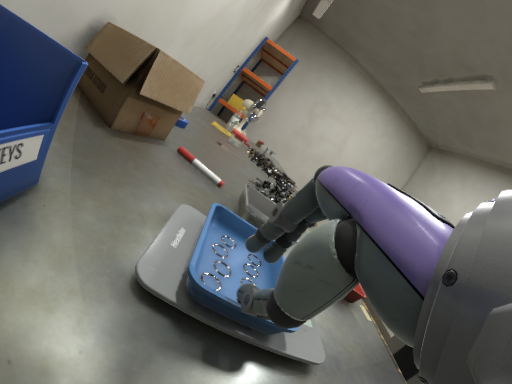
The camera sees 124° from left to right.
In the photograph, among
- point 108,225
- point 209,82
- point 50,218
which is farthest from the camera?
point 209,82

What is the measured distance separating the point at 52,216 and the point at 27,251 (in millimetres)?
48

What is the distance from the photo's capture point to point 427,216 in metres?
0.06

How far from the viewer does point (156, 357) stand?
0.12 m

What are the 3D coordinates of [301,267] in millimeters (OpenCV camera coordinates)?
(17, 28, 84)

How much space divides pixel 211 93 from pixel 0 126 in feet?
6.94

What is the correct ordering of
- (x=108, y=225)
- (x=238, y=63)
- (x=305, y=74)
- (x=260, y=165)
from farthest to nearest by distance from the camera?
1. (x=305, y=74)
2. (x=238, y=63)
3. (x=260, y=165)
4. (x=108, y=225)

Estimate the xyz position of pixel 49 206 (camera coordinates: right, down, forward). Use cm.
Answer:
(-18.6, 1.3, 15.5)

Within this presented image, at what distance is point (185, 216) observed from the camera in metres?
0.28

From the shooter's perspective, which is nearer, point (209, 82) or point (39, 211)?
point (39, 211)

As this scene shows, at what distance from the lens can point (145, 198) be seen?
0.935 ft

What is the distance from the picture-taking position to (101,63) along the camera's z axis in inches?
13.72

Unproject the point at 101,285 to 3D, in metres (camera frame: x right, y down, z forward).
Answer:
(-0.118, 0.071, 0.143)

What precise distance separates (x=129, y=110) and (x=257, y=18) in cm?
161.2

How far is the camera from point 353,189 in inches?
3.51

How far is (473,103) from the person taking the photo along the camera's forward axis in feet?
5.47

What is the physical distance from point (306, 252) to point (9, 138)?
194mm

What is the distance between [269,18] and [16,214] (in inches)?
89.68

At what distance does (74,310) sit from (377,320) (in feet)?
11.13

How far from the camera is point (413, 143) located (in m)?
3.45

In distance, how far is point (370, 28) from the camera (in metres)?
2.07

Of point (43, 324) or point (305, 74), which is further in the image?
point (305, 74)

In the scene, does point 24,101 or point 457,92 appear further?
point 457,92
